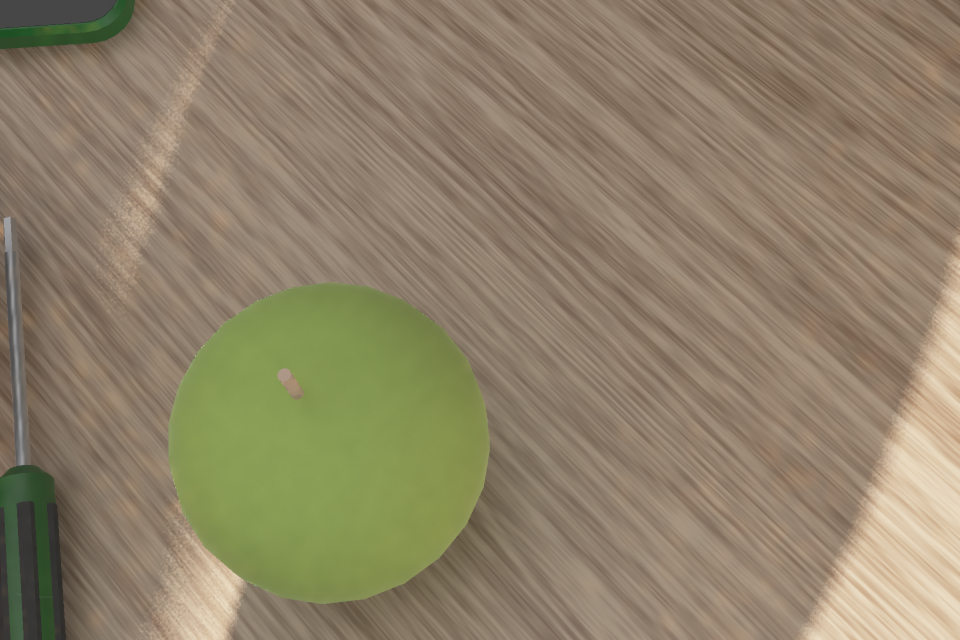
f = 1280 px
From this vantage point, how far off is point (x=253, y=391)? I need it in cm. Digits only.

24.2

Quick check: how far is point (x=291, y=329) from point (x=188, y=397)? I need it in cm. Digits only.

2.5

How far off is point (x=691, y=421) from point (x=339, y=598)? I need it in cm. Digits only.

9.1

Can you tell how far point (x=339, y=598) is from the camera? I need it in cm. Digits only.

25.6

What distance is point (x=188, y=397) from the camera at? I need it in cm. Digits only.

25.2

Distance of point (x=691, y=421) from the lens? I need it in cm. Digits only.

29.4

